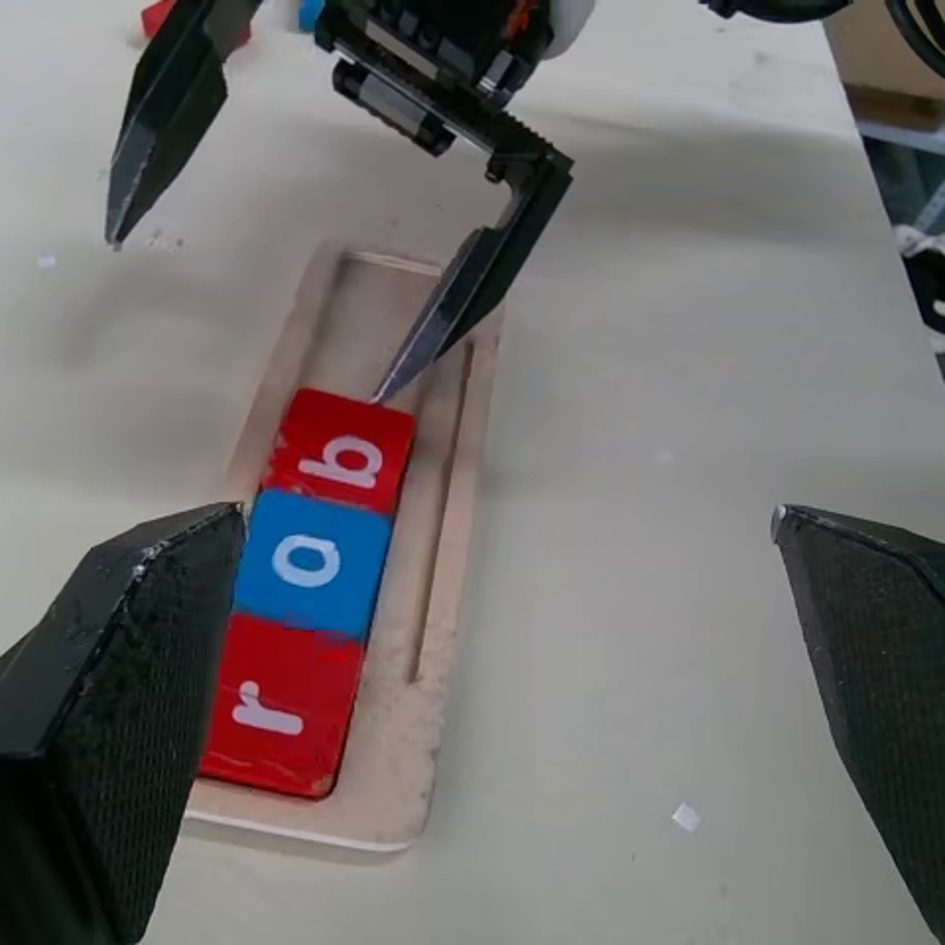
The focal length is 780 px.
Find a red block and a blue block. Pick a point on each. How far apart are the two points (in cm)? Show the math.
Red block: at (286, 680), depth: about 15.3 cm
Blue block: at (312, 562), depth: about 16.9 cm
Difference in the image plane: about 2.2 cm
Depth difference = 16.9 - 15.3 = 1.6 cm
Distance = sqrt(difference in the image plane^2 + depth difference^2) = sqrt(2.2^2 + 1.6^2) = 2.7 cm
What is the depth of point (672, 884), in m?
0.15
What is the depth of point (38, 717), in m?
0.06
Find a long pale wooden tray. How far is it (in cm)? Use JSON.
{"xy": [359, 300], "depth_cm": 22.8}
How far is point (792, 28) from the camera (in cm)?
38.9
